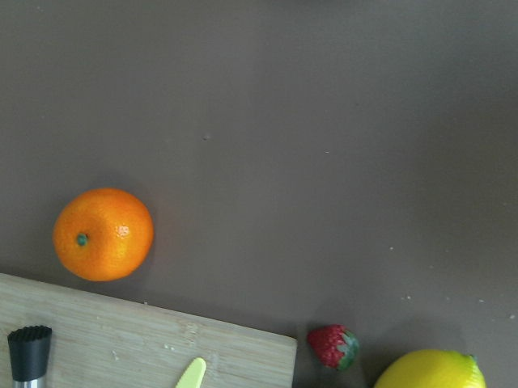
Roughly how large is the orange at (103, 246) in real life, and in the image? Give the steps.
Real size ~ 7.0 cm
Opposite edges: (103, 188), (103, 280)
Size in pixels = 280 - 188 = 92 px
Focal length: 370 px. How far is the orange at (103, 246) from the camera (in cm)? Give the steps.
Distance = focal length * real size / size in pixels = 370 * 7.0 / 92 = 28.2 cm
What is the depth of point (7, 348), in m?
0.32
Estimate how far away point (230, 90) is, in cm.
30.9
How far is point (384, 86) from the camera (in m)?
0.29
